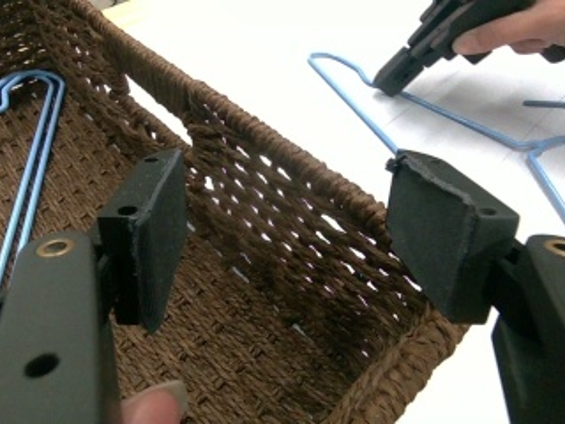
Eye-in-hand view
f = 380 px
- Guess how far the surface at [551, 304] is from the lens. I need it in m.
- about 0.06 m
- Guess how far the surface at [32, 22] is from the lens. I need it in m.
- about 0.31 m
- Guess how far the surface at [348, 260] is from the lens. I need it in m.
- about 0.16 m
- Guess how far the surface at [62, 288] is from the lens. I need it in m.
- about 0.06 m
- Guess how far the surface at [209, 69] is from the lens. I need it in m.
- about 0.38 m
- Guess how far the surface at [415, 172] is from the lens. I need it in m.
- about 0.10 m
